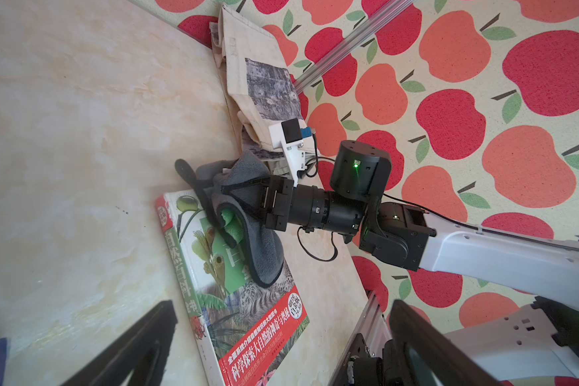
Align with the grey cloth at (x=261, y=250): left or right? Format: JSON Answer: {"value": "left"}
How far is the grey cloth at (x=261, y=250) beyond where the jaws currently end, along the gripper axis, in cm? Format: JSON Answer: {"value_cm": 17.7}
